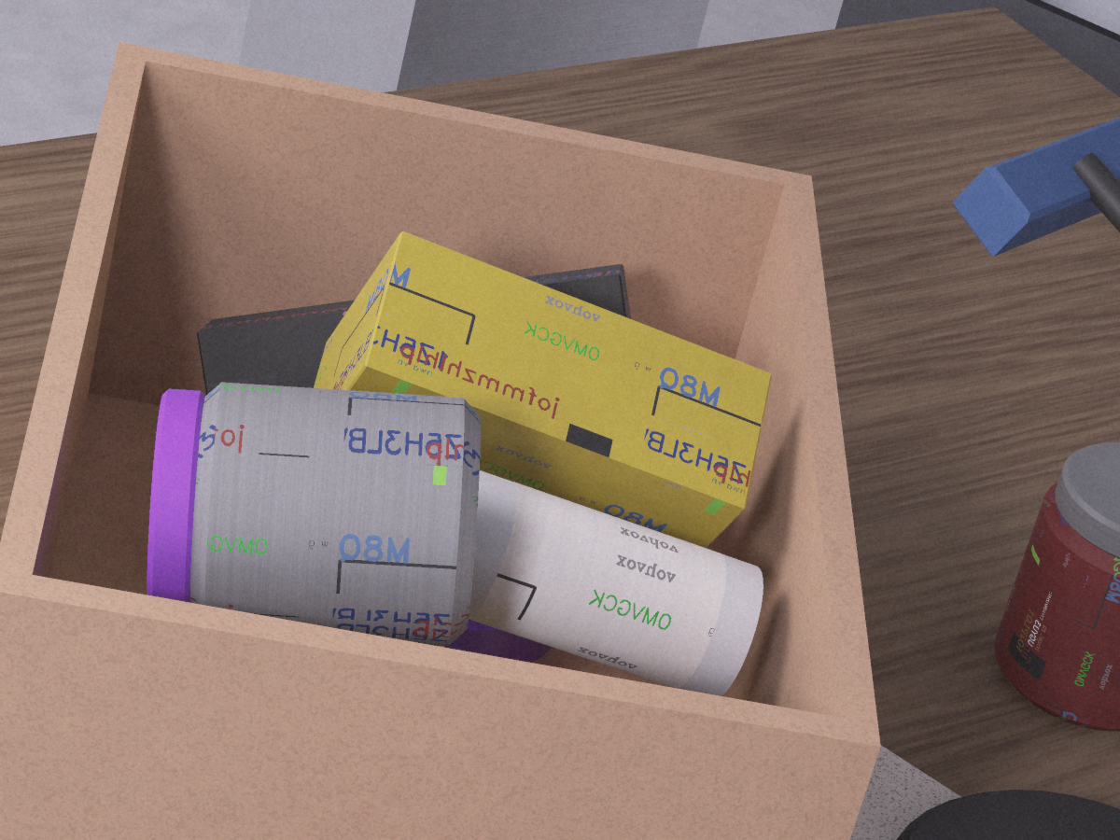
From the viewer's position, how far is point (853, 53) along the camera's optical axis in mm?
2053

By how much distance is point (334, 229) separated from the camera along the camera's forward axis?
1.53 metres

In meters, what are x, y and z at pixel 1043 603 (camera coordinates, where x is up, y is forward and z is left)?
(-0.078, 1.517, -0.205)

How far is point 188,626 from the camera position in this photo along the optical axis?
46.08 inches

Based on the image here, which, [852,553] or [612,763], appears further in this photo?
[852,553]

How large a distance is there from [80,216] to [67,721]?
0.26m

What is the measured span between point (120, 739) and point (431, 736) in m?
0.10

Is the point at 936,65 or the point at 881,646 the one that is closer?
the point at 881,646

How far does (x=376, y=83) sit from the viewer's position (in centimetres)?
273.0

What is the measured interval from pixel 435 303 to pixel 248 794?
222mm

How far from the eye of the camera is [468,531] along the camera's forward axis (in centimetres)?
121.0

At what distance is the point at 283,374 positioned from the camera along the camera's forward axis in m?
1.45

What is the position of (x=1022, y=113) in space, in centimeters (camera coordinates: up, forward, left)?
(17.5, 203.4, -26.3)

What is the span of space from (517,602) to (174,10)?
2.20m

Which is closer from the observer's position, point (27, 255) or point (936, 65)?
point (27, 255)

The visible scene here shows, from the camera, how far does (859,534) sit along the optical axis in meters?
1.63

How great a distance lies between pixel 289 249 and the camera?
1.54m
